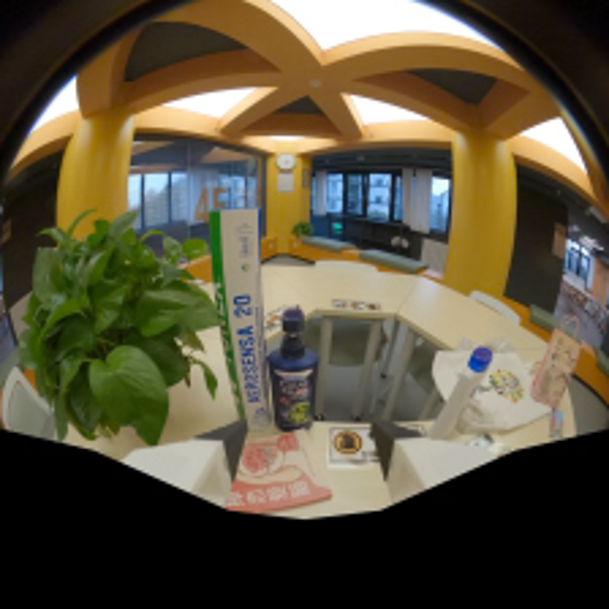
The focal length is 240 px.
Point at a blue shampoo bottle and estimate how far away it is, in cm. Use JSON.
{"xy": [292, 368], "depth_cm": 34.5}
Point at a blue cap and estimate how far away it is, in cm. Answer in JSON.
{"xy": [479, 357], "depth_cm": 29.5}
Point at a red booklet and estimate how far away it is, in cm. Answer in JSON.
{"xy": [275, 471], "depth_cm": 31.8}
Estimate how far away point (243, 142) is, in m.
3.04
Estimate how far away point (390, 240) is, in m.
5.07
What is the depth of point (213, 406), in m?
0.47
